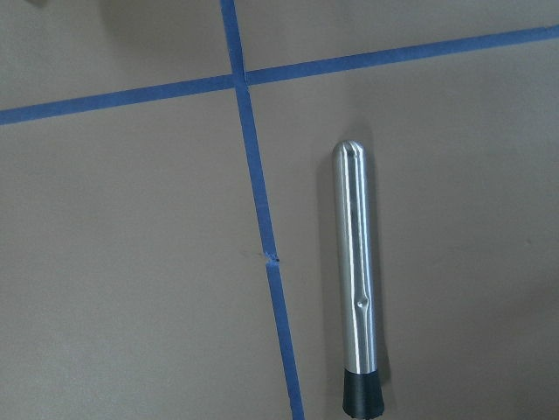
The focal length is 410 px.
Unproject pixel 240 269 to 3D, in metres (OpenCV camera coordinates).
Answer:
(-0.030, 0.044, 0.313)

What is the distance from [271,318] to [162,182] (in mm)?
134

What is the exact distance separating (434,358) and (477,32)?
25.6 centimetres

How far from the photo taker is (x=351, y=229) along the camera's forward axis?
30.0 centimetres

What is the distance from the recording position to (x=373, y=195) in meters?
0.313

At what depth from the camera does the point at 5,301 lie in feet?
0.999

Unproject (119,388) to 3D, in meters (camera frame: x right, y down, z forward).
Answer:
(-0.126, 0.139, 0.319)

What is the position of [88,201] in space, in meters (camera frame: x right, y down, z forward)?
(-0.141, -0.008, 0.299)

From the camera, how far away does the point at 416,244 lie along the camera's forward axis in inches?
12.61

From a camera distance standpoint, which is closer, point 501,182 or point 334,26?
point 334,26

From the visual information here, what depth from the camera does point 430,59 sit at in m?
0.302

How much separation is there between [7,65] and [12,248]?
13.1cm

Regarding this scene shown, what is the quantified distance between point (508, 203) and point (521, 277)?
0.206ft

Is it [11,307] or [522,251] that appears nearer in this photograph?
[11,307]

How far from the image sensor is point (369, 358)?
0.310m

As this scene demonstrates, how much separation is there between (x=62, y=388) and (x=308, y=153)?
0.868 feet

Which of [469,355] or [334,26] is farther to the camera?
[469,355]

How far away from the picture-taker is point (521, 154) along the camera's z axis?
316mm

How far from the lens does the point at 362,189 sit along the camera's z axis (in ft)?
0.979

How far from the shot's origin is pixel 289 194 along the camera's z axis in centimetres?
30.8
